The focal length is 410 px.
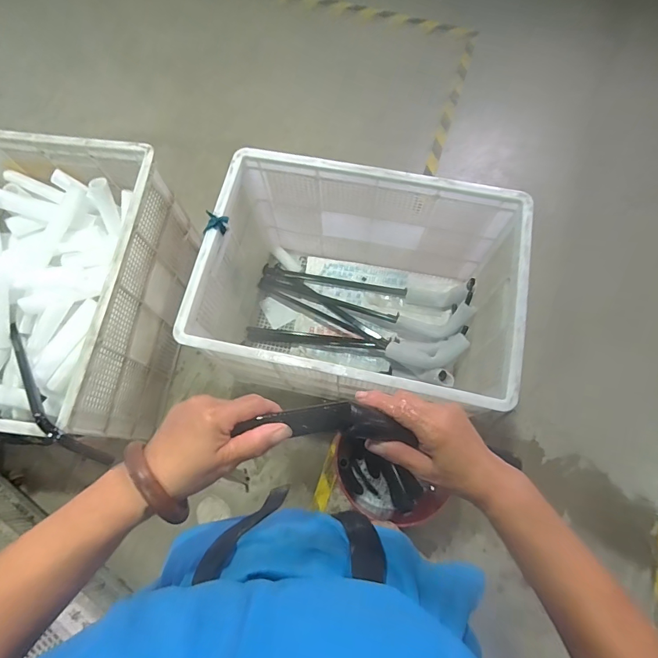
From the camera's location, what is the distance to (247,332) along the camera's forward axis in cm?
150.2

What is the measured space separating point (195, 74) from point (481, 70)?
146.5cm

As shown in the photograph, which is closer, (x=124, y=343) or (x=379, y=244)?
(x=124, y=343)

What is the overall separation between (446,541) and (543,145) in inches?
66.03

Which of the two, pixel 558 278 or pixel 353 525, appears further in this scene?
pixel 558 278

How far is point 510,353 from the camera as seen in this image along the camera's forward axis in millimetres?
955

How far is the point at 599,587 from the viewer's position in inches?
13.22

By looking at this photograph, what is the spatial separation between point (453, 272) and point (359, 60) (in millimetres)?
1220

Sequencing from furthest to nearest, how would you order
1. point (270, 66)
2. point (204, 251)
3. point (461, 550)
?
1. point (270, 66)
2. point (461, 550)
3. point (204, 251)

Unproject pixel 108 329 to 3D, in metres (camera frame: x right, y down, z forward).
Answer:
(-0.620, 0.001, 1.153)

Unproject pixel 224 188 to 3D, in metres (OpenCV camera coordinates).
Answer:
(-0.282, -0.381, 1.106)

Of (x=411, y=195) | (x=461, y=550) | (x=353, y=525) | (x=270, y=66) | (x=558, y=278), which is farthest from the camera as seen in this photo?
(x=270, y=66)

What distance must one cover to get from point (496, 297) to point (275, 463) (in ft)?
2.844

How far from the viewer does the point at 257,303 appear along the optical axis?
153.6cm

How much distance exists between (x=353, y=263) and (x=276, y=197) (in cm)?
39.0

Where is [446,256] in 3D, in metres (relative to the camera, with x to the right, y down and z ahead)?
(0.411, -0.255, 1.428)

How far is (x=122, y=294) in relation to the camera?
116.6cm

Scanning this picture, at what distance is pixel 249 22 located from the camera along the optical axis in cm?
208.7

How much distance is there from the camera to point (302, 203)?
52.41 inches

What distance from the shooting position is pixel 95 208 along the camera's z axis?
1.302 meters

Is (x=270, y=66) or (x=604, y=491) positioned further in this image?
(x=270, y=66)

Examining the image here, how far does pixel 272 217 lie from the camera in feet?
4.755

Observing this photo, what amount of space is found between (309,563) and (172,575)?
5.83 inches
